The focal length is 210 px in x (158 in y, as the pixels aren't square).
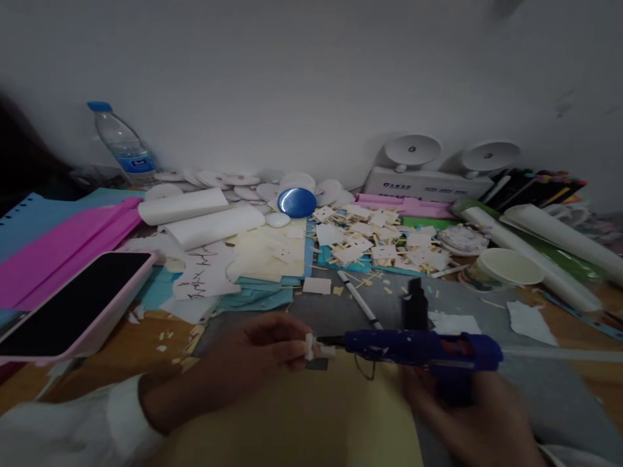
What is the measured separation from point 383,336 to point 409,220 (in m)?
0.360

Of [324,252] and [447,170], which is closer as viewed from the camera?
[324,252]

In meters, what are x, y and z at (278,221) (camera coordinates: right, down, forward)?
(-0.066, -0.032, 0.414)

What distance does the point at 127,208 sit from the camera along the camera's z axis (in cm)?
39.4

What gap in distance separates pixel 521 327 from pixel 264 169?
58.4 centimetres

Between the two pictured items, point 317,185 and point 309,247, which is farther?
point 317,185

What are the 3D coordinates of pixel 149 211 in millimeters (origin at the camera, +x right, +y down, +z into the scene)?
(-296, -52, 365)

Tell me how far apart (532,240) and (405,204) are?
0.731 feet

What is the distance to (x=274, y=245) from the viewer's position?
1.178 feet

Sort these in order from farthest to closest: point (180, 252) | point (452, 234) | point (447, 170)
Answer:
point (447, 170), point (452, 234), point (180, 252)

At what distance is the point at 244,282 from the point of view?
30.2 centimetres

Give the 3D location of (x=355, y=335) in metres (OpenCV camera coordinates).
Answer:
(0.035, 0.109, 0.167)

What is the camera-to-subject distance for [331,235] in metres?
0.372

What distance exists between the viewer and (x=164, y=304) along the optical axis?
0.923ft

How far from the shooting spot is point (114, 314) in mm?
239

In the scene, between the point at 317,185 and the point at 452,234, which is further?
the point at 317,185

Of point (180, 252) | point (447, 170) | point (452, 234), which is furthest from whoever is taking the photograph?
point (447, 170)

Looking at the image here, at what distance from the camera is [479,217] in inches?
14.95

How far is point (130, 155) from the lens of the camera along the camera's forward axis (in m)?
0.420

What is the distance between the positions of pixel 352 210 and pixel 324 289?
0.203 meters

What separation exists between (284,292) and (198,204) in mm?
274

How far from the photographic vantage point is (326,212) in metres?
0.424

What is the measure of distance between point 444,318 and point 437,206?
0.308 metres
